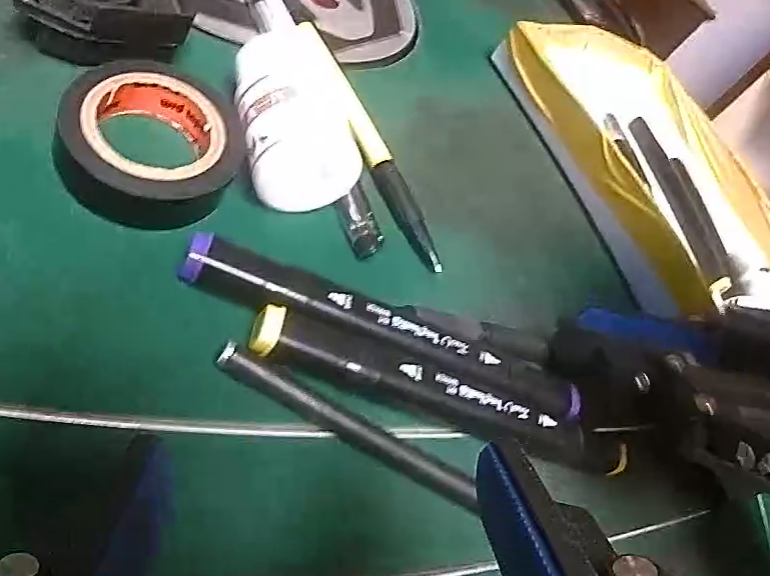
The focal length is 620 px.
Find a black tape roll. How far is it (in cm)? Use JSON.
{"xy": [135, 194], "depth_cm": 16.3}
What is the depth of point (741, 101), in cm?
111.9
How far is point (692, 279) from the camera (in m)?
0.25
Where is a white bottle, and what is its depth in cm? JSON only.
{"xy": [296, 130], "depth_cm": 18.4}
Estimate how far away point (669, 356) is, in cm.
17.3
